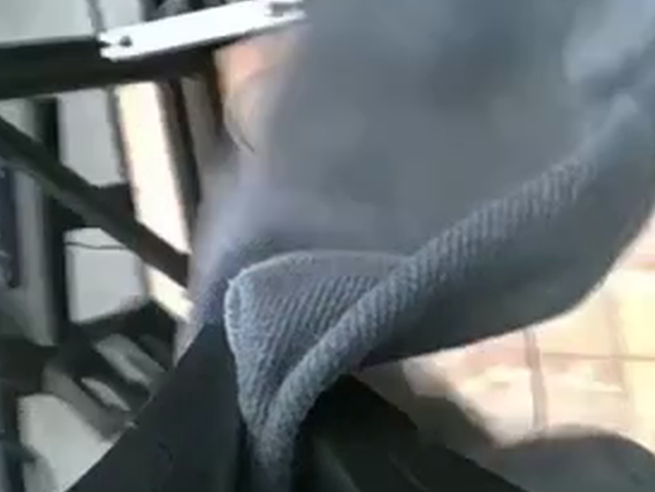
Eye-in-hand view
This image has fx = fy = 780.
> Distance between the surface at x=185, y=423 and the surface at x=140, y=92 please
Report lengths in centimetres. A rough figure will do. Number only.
71
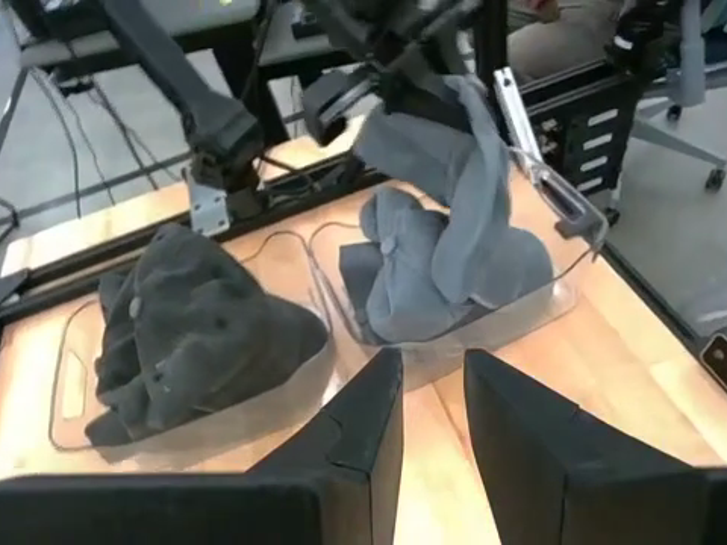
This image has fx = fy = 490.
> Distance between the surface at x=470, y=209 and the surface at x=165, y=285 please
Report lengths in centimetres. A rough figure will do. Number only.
26
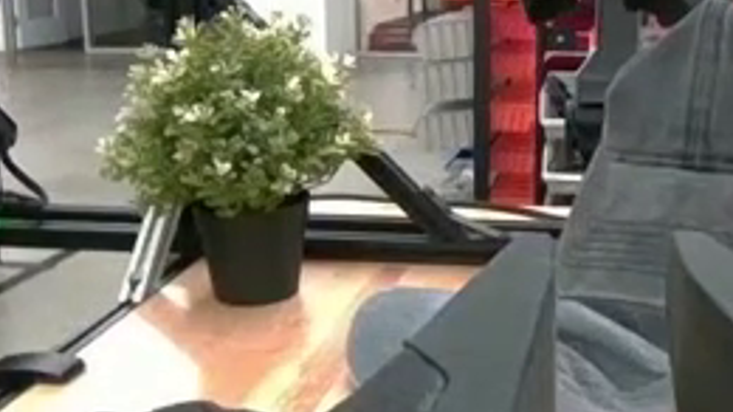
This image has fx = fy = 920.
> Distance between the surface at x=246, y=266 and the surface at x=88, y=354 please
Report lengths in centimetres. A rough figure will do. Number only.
12
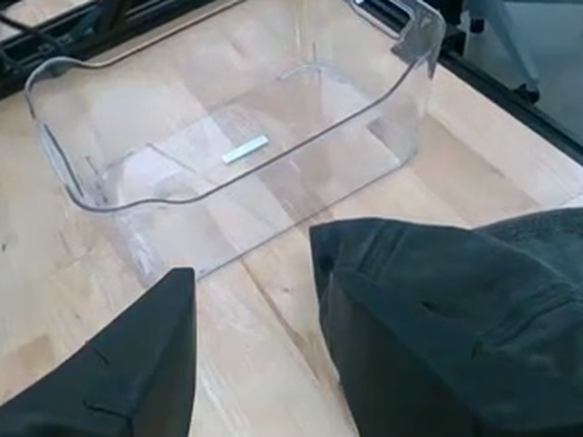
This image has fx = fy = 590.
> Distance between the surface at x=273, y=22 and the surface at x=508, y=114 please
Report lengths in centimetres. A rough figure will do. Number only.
24
